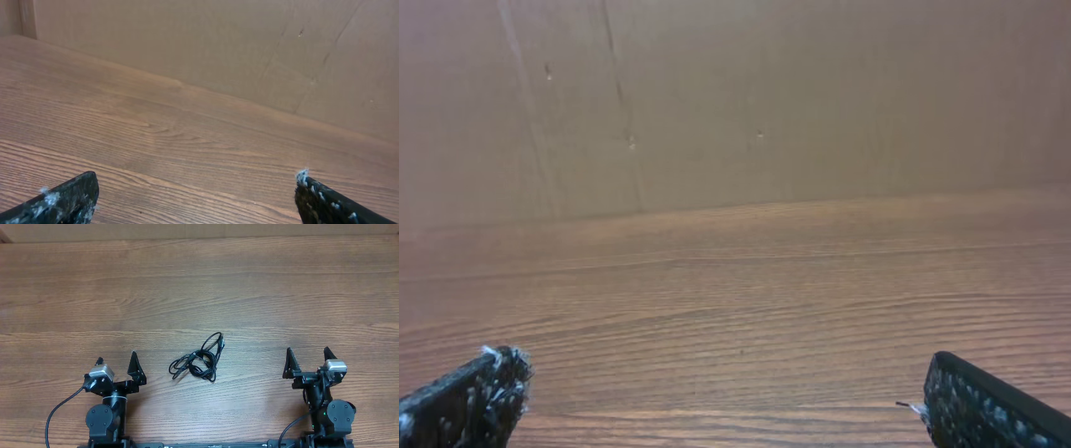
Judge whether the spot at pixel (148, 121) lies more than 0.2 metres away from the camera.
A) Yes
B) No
A) Yes
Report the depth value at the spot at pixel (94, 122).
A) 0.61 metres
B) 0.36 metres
B) 0.36 metres
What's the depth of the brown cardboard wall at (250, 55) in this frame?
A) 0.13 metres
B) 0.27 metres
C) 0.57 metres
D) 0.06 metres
C) 0.57 metres
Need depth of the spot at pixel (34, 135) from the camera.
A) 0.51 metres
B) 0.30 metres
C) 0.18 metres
B) 0.30 metres
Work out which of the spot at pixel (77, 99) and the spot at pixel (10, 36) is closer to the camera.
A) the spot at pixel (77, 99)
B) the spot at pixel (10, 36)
A) the spot at pixel (77, 99)
